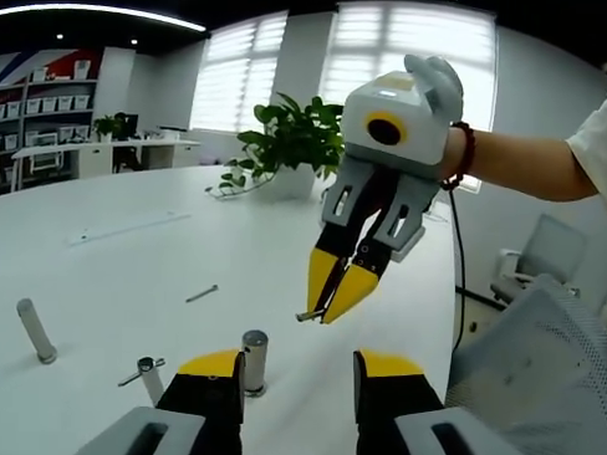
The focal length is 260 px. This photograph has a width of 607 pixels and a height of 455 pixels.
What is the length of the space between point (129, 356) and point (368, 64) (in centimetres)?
281.9

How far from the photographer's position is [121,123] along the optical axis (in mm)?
2551

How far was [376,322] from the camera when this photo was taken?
1.059 feet

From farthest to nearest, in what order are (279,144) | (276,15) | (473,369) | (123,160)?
(123,160) → (276,15) → (279,144) → (473,369)

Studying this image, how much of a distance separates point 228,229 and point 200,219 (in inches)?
3.08

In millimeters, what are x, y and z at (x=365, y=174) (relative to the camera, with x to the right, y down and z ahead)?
(47, -41, 195)

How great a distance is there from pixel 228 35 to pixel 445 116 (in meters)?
4.411

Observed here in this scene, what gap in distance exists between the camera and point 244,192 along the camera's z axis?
0.837 meters

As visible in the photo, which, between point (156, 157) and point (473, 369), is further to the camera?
point (156, 157)

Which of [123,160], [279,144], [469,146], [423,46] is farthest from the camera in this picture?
[123,160]

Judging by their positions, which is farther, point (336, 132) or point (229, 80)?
point (229, 80)

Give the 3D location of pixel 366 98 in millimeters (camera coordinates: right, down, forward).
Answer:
(38, -78, 142)

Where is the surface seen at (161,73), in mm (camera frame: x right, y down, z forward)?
(-2883, -3199, 4146)

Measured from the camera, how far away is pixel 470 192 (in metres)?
1.916

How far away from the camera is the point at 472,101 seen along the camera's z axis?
5.820 feet

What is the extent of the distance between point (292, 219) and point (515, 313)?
54.0 centimetres

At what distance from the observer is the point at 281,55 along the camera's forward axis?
2.677m

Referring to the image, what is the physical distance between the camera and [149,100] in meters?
4.293

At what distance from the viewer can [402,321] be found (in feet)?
1.091

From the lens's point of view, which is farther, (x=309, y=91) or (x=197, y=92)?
(x=197, y=92)

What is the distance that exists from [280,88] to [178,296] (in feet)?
9.885

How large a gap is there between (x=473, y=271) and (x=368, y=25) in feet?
8.702

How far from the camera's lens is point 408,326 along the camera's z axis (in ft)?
1.052
